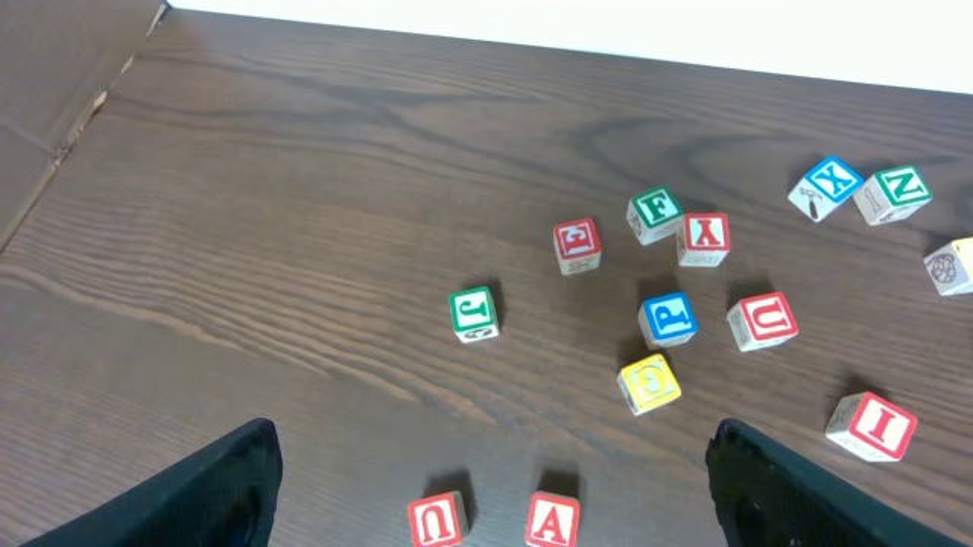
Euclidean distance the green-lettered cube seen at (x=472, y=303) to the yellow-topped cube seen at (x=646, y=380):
0.131 meters
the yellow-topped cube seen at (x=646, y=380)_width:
0.034 meters
